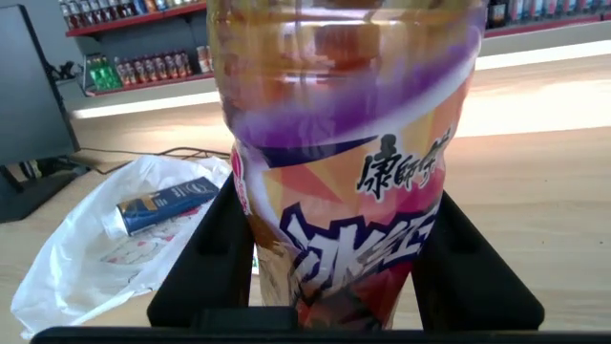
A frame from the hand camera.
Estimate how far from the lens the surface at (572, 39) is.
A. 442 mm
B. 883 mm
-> A
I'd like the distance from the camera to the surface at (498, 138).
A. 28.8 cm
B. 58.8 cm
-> B
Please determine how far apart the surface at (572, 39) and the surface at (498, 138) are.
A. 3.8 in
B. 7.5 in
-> B
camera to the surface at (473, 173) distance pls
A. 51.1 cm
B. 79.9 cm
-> A
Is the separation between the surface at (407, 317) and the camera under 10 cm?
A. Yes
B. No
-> B
